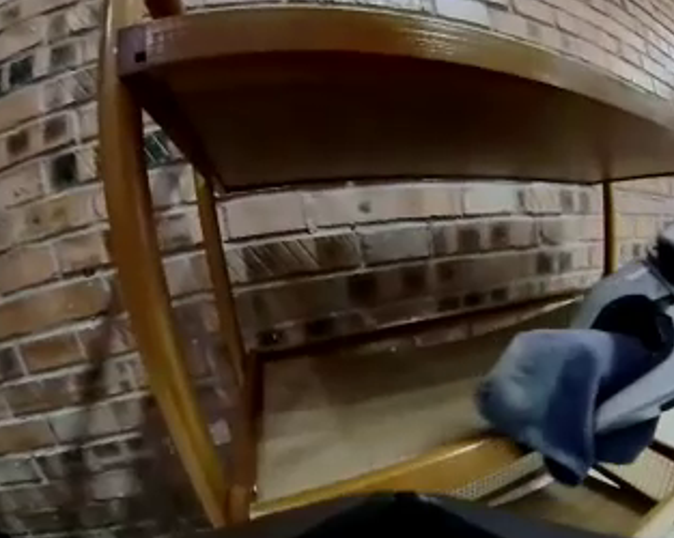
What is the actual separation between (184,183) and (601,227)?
2.581 ft

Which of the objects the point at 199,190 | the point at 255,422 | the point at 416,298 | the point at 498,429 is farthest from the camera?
the point at 416,298

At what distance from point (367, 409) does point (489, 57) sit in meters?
0.241

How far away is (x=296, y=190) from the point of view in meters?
0.452

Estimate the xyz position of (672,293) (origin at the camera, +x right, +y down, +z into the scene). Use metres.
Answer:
(0.199, 0.004, 0.136)

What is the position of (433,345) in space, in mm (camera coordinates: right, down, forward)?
(127, 99, 406)

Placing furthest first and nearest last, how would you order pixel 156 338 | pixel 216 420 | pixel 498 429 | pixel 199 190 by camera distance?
pixel 216 420 → pixel 199 190 → pixel 498 429 → pixel 156 338

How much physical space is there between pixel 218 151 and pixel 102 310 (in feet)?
1.029

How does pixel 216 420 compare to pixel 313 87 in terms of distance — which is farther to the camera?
pixel 216 420

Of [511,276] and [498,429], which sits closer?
[498,429]

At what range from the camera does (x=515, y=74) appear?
0.133 metres

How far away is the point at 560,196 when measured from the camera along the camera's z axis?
0.555 m

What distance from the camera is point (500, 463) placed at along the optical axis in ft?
0.480

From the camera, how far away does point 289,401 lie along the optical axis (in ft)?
0.885

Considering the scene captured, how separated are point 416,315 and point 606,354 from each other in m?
0.363

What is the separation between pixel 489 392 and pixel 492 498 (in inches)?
21.52

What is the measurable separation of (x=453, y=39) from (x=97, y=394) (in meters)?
0.543

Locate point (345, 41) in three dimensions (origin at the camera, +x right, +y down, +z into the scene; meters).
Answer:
(0.001, -0.087, 0.117)

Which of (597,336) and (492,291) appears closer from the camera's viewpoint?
(597,336)

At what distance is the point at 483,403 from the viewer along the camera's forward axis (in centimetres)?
14.7

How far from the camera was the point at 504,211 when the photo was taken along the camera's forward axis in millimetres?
526

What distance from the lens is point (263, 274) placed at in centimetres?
44.5

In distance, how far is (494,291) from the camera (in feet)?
1.740
